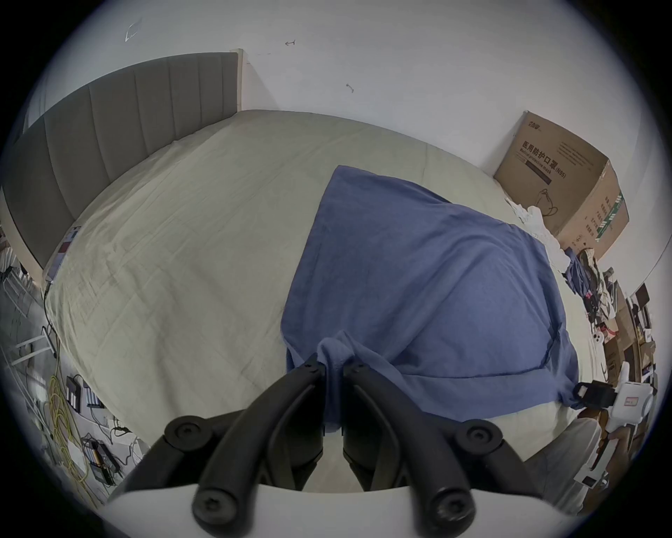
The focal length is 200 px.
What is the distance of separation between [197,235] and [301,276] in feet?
0.513

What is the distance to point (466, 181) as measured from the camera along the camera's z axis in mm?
556

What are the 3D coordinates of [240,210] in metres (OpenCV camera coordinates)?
(-0.141, -0.087, 0.264)

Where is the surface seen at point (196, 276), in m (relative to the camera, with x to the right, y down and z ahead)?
(-0.157, 0.008, 0.189)

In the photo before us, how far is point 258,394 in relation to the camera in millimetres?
136

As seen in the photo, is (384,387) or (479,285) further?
(479,285)

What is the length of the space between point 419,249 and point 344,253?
116 mm

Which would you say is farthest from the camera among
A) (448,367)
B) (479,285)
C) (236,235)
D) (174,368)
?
(479,285)

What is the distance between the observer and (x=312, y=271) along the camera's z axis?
222 mm

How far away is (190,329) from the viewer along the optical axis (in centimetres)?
15.4

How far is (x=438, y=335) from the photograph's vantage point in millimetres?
195

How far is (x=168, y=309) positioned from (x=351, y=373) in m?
0.199

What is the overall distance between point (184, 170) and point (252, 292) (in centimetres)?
37.5

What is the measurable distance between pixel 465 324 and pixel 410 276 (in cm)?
9.6

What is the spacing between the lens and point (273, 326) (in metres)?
0.176

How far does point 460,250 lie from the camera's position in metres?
0.289

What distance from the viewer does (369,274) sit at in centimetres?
23.3

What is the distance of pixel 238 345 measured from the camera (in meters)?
0.157

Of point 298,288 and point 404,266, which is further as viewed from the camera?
point 404,266

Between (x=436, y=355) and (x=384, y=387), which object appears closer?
(x=384, y=387)

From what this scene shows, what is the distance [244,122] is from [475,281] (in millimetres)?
877

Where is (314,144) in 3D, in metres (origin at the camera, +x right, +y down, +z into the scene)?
(-0.058, -0.342, 0.472)

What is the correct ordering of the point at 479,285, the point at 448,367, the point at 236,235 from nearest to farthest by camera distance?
the point at 448,367 < the point at 236,235 < the point at 479,285
